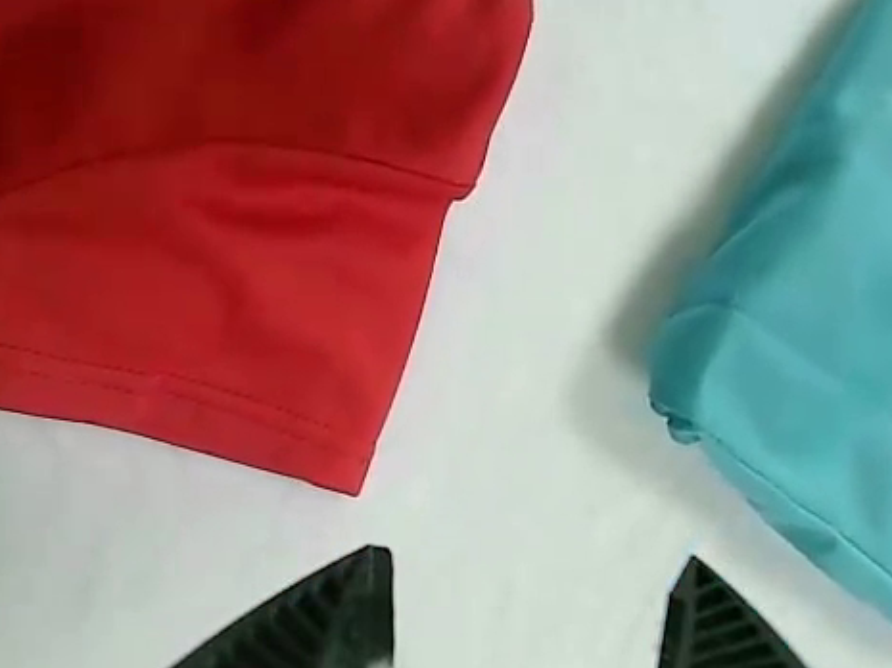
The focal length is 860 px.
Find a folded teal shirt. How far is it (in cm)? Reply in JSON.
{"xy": [883, 338], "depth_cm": 22.8}
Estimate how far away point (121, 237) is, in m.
0.220
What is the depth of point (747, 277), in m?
0.218
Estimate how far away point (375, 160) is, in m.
0.222
